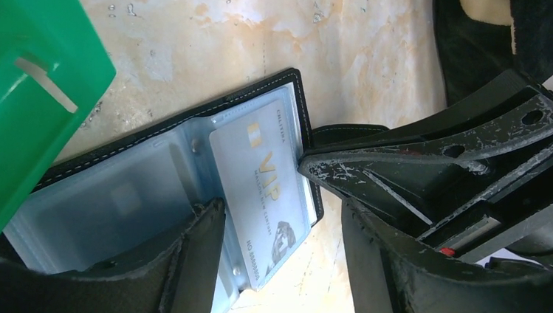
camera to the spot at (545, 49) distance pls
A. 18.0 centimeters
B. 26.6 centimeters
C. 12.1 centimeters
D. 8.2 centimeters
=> B
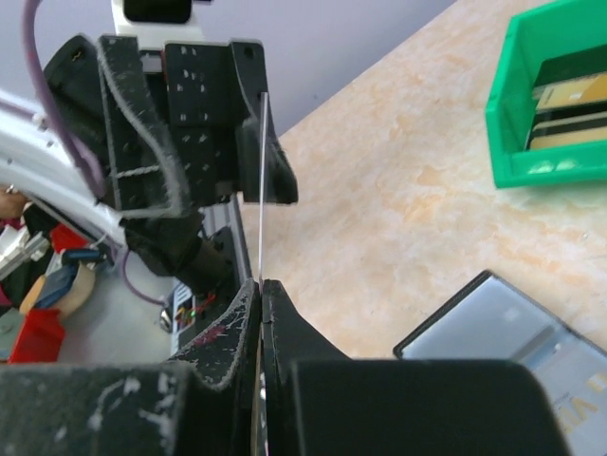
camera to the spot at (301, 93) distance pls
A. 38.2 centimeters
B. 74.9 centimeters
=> B
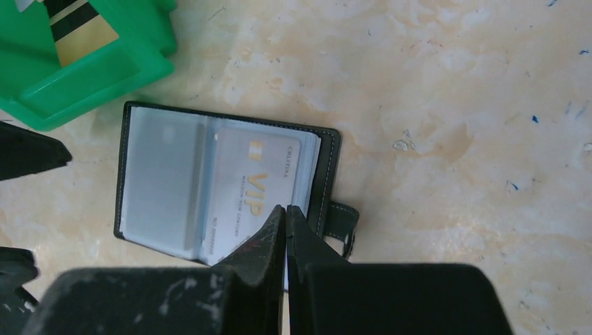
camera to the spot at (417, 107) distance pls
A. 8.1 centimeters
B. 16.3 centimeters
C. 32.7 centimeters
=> B
